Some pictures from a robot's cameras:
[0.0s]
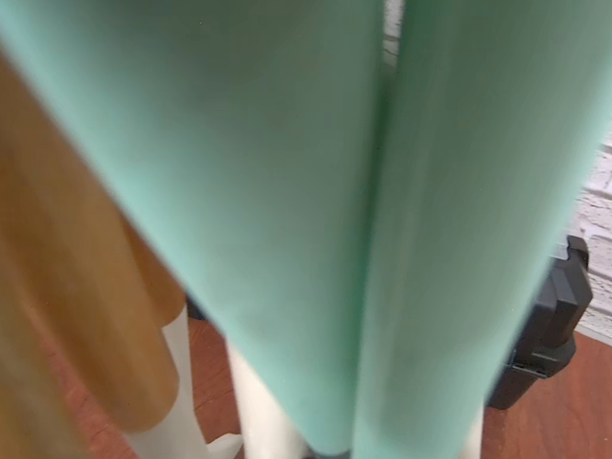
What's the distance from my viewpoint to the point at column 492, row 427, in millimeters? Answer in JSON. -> {"answer_mm": 376}
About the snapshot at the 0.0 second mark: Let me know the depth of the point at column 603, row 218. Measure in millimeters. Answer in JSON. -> {"answer_mm": 389}
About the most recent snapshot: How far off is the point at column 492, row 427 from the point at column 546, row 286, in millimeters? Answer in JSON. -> {"answer_mm": 171}
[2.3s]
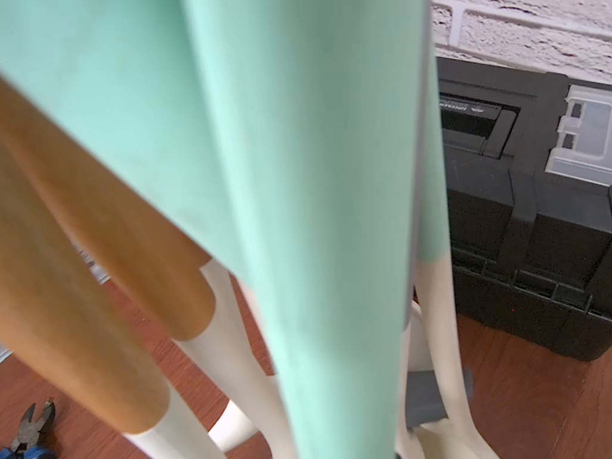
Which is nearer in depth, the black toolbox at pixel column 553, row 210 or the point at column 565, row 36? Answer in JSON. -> {"answer": "black toolbox at pixel column 553, row 210"}
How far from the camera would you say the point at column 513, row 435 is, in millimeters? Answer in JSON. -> {"answer_mm": 330}
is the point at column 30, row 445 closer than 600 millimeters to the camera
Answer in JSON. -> {"answer": true}
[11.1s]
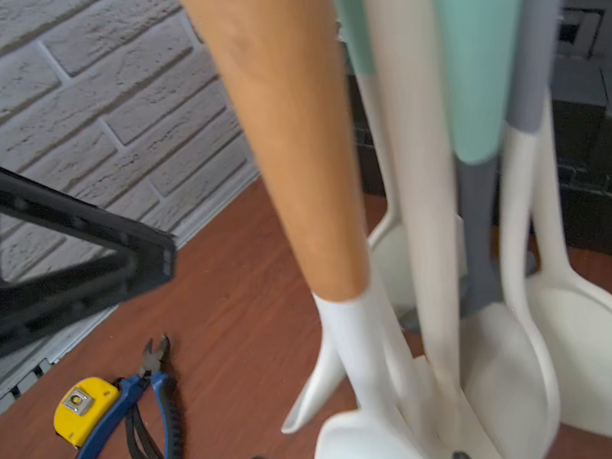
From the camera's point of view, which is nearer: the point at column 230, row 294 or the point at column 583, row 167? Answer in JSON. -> {"answer": "point at column 583, row 167"}
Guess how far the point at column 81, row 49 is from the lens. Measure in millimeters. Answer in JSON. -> {"answer_mm": 502}
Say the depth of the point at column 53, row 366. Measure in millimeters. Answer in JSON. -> {"answer_mm": 517}
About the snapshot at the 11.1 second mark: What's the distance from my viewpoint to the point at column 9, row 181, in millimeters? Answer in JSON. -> {"answer_mm": 145}
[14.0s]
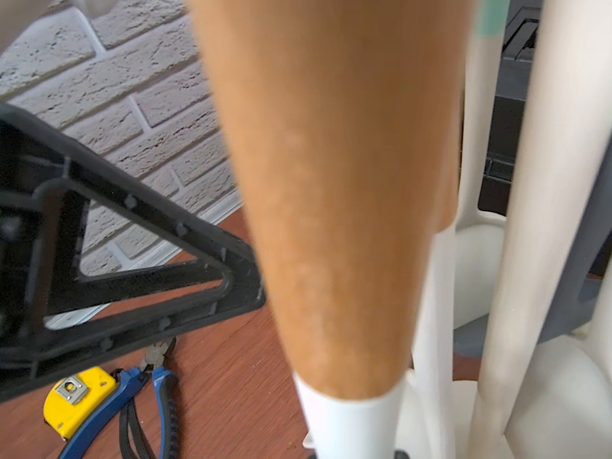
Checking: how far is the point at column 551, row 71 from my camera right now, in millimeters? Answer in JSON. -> {"answer_mm": 79}
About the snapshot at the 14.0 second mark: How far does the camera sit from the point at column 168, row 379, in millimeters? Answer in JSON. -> {"answer_mm": 401}
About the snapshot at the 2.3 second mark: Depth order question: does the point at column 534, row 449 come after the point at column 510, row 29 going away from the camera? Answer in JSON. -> {"answer": false}
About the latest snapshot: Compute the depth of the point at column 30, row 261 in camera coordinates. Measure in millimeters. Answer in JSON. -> {"answer_mm": 124}
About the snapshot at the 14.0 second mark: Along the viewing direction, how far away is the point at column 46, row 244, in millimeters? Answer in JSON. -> {"answer_mm": 127}
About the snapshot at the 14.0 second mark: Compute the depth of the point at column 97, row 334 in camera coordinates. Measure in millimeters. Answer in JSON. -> {"answer_mm": 132}
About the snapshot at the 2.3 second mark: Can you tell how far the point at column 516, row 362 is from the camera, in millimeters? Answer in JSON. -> {"answer_mm": 371}
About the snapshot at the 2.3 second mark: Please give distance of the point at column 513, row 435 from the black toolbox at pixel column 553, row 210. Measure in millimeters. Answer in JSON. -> {"answer_mm": 197}
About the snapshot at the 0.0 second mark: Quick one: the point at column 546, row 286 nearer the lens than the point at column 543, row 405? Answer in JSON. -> {"answer": true}
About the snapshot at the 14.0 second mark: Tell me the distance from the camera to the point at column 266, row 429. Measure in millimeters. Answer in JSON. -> {"answer_mm": 357}
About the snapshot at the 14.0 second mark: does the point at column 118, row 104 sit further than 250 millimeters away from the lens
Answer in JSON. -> {"answer": true}
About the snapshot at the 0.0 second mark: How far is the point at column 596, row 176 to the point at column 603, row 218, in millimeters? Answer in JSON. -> {"answer_mm": 48}
